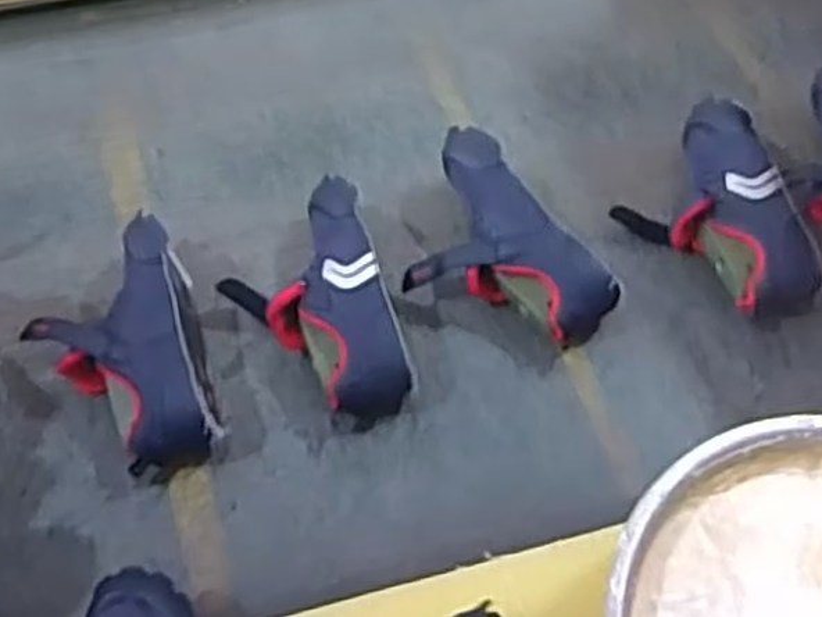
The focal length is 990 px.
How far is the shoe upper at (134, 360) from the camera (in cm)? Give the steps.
Edge pixels: (143, 213), (134, 476)
True size ≈ 23.0 cm
Size in the image = √((143 − 134)² + (476 − 213)²) = 263 px
Depth = focal length × true size ÷ size in the image = 990 × 23.0 ÷ 263 = 86.6 cm
